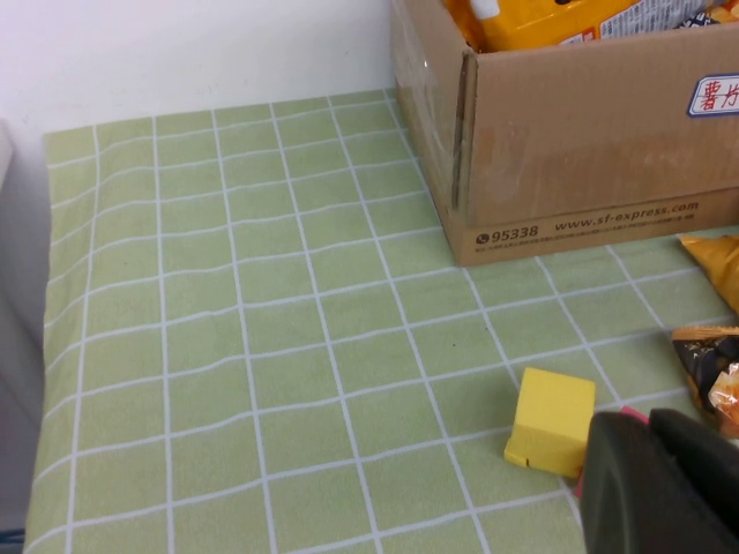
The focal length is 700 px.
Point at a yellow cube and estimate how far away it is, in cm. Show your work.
Pixel: (552, 421)
Opposite edges: (541, 470), (564, 374)
Apparent size = sqrt((564 - 541)^2 + (470 - 374)^2) = 99 px
Actual size ≈ 5.2 cm
Depth = focal length * actual size / apparent size = 700 * 5.2 / 99 = 36.8 cm
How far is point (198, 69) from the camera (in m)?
0.598
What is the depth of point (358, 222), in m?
0.518
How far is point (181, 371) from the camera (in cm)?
42.7
